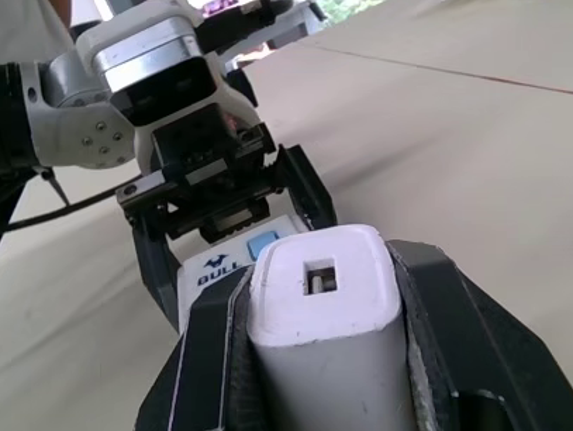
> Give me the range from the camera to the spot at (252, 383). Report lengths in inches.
3 inches
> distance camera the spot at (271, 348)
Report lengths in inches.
3 inches
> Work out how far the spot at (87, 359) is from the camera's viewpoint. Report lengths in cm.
25 centimeters
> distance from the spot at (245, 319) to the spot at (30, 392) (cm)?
22 centimeters
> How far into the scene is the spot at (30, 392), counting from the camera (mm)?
249 millimeters
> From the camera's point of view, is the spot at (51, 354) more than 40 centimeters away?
No
